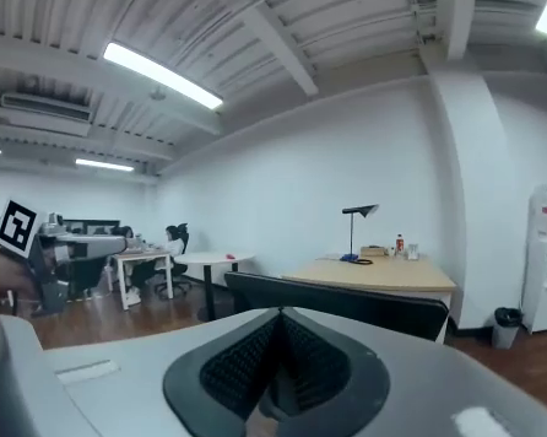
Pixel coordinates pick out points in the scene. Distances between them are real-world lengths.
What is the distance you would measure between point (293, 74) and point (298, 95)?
462 millimetres

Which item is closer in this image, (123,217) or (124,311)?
(124,311)

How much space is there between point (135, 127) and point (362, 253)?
4.30 metres

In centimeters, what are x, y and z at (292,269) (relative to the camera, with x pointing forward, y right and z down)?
(233.7, 24.4, 66.2)

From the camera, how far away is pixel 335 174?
2.01 metres

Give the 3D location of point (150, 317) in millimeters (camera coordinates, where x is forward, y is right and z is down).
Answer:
(1917, -1542, 1222)

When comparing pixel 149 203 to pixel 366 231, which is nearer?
pixel 366 231

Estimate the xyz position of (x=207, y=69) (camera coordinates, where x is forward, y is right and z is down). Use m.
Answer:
(1.863, -0.833, -1.839)

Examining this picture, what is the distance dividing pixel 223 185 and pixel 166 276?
71.69 inches

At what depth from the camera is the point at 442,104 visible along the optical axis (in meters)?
1.21

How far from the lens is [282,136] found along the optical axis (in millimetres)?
2397

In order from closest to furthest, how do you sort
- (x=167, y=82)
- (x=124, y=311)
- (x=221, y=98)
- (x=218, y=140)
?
1. (x=167, y=82)
2. (x=221, y=98)
3. (x=124, y=311)
4. (x=218, y=140)

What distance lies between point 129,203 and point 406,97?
6168 millimetres

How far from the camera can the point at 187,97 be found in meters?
2.44

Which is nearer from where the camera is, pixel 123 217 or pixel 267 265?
pixel 267 265

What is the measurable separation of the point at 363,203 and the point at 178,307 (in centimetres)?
274.9

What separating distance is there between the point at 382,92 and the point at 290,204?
174.4cm

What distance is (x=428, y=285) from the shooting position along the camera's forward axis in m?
0.71

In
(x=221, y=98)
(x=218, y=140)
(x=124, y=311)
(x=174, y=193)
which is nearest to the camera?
(x=221, y=98)

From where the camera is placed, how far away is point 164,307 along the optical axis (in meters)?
2.25

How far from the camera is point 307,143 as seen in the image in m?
2.19

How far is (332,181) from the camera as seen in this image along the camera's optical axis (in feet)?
6.66

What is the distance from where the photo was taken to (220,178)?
3.10 metres
